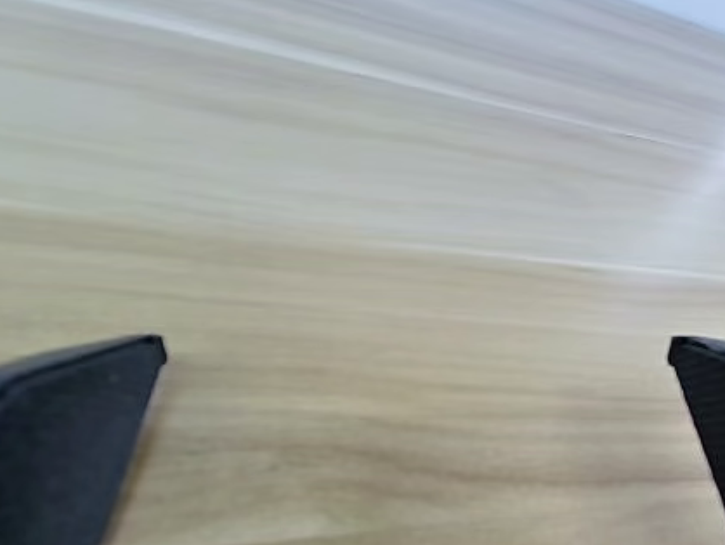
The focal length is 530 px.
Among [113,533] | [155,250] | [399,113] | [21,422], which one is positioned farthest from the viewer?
[399,113]

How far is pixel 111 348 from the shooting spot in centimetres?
8.2

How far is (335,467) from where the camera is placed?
0.103 metres

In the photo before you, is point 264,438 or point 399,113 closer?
point 264,438

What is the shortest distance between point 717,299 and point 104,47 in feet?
0.776

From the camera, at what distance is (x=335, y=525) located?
0.095 meters

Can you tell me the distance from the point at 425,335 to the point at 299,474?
2.06 inches

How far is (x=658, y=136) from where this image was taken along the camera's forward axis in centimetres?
30.0

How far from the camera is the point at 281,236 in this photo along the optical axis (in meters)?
0.148

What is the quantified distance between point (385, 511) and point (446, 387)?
3.5 centimetres

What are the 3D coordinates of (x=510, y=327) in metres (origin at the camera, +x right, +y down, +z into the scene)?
(0.042, 0.016, 0.148)

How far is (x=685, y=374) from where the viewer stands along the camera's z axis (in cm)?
9.4

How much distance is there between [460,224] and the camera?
179 mm

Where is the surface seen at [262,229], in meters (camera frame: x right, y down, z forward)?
(-0.028, -0.012, 0.148)

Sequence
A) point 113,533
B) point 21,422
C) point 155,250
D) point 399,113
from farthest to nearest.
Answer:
point 399,113 > point 155,250 > point 113,533 > point 21,422

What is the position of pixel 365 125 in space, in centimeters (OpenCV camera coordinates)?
(0.1, -5.6, 20.7)

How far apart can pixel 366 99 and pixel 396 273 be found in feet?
0.333

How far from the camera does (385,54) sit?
265 millimetres

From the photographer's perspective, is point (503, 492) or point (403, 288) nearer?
point (503, 492)

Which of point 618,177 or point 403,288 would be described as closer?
point 403,288

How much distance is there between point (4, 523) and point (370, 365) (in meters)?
0.078

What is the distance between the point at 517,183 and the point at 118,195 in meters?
0.146

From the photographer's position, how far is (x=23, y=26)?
0.186 meters
